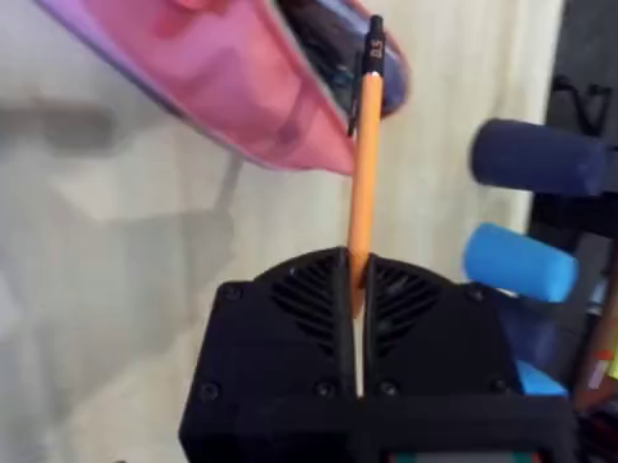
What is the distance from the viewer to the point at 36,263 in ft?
0.937

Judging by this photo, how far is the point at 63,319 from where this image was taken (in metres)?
0.302

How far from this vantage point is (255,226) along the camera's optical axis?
0.362 m

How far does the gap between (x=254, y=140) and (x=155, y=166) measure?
73 millimetres

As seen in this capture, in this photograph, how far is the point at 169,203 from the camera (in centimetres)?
32.0

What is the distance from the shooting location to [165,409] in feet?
1.184

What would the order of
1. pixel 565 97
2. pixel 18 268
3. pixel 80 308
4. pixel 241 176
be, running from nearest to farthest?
pixel 18 268 → pixel 80 308 → pixel 241 176 → pixel 565 97

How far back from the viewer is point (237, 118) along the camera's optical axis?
0.873ft

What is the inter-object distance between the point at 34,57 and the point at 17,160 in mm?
55

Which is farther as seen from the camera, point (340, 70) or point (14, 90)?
point (340, 70)

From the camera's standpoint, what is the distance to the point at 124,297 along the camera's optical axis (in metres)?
0.320

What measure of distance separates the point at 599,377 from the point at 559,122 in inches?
53.32

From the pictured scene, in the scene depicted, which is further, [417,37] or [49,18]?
[417,37]

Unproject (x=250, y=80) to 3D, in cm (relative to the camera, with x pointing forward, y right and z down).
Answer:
(25.1, -3.1, -8.0)

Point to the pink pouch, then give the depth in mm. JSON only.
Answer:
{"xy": [213, 71], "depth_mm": 249}

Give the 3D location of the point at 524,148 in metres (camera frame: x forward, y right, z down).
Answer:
(0.446, 0.212, -0.082)

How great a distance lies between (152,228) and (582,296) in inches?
128.63

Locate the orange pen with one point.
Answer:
[366, 153]

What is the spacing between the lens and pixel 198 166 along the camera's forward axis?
1.063 feet
